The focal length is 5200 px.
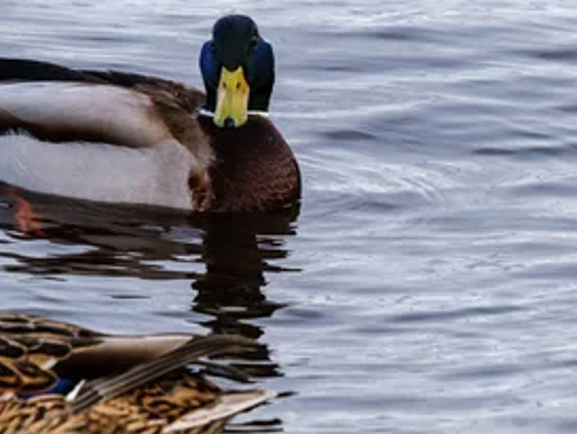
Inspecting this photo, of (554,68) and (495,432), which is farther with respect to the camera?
(554,68)

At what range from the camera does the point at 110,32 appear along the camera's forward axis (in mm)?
30335

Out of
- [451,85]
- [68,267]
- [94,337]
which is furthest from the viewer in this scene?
[451,85]

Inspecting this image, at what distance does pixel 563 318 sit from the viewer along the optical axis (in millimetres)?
21359

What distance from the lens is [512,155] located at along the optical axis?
87.9 ft

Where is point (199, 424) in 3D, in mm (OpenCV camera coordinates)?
(-311, 726, 18209)

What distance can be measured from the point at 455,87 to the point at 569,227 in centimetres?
461

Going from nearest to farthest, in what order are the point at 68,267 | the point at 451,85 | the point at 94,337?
the point at 94,337 < the point at 68,267 < the point at 451,85

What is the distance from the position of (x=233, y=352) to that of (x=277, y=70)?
29.4 feet

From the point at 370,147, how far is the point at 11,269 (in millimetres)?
4581

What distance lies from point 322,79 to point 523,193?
12.7 feet

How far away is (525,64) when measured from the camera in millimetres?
29664

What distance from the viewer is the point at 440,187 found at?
25.8m

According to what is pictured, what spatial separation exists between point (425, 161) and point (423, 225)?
7.25ft

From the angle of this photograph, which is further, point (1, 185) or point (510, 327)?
point (1, 185)

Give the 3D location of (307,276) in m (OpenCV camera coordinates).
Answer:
(0.08, 0.26, 23.17)

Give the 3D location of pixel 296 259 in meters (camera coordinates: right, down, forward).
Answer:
(0.04, 0.19, 23.93)

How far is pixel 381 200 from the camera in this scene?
2550cm

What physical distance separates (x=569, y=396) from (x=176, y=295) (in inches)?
147

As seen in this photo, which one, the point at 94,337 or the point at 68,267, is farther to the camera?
the point at 68,267

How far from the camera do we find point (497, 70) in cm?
2936

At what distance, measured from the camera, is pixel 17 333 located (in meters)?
18.6

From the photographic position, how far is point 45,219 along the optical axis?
2544 centimetres
